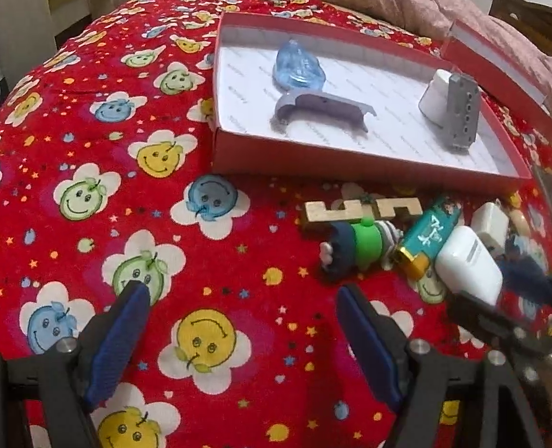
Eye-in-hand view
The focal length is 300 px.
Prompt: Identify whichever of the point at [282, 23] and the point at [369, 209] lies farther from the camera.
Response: the point at [282, 23]

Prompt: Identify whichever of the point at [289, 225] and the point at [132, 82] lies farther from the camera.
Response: the point at [132, 82]

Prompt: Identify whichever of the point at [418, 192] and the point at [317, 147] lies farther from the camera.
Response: the point at [418, 192]

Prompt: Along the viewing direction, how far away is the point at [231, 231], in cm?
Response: 14.9 centimetres

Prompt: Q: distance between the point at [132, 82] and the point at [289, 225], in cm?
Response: 16.6 centimetres

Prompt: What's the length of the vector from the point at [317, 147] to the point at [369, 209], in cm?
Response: 4.8 centimetres

